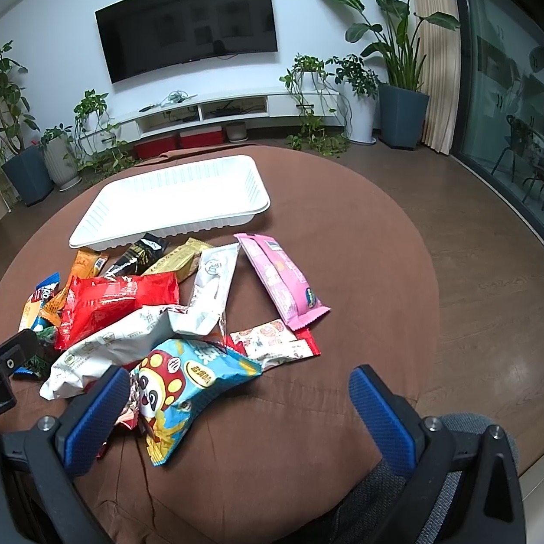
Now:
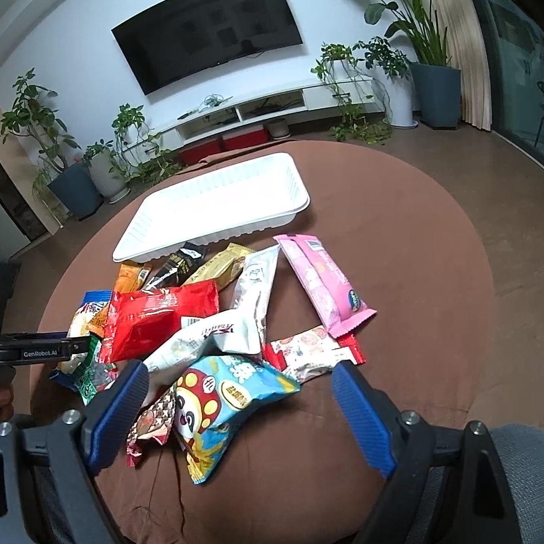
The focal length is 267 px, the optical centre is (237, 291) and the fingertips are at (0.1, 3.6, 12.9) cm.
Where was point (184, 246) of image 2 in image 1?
[144, 237]
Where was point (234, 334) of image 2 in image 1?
[194, 325]
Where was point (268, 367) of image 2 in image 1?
[232, 353]
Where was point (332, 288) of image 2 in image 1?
[290, 285]
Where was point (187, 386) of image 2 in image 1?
[151, 366]
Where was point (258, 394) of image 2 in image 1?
[222, 374]
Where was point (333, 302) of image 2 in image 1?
[291, 298]
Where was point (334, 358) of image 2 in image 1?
[292, 349]
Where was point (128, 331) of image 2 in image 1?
[87, 317]
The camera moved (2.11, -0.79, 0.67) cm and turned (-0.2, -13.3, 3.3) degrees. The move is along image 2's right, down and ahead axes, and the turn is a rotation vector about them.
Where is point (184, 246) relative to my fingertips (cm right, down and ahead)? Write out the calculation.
Same point in image 1: (144, 237)
Lens distortion: too large to triangulate
Depth ≈ 32.2 cm
Right of the camera ≈ -6.6 cm
Down from the camera ≈ -5.5 cm
Offset = (right, down, depth) - fingertips = (-6.6, -5.5, 32.2) - (0.1, 3.6, 12.9) = (-6.7, -9.1, 19.3) cm
Between the fingers? no
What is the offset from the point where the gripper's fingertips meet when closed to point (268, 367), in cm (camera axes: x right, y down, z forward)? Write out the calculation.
Same point in image 1: (232, 353)
Lens distortion: small
With the camera's turn undone = (232, 353) rotated by (0.2, 13.3, -3.3) degrees = (298, 352)
Parallax in x = 298 - 268 = 30 px
Pixels from centre = 298 - 237 = 61 px
Depth = (focal length · move right - pixels from centre · move ahead) / parallax = (267 · 2.11 - 61 · 0.67) / 30 = (563.37 - 40.87) / 30 = 522.5 / 30 = 17.4 cm
Right of the camera ≈ 2.1 cm
Down from the camera ≈ 5.2 cm
Offset = (right, down, depth) - fingertips = (2.1, 5.2, 17.4) - (0.1, 3.6, 12.9) = (2.0, 1.6, 4.5) cm
Between the fingers? no
